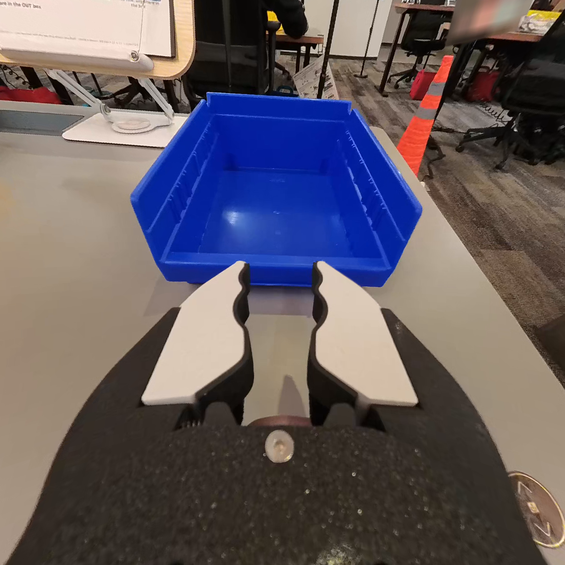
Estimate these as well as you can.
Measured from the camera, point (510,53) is 1.800 m away.
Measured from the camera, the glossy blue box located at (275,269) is 0.205 m away.
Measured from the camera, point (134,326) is 0.215 m away.
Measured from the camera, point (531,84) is 1.745 m away.
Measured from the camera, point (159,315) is 0.222 m away.
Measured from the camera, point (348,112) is 0.354 m away.
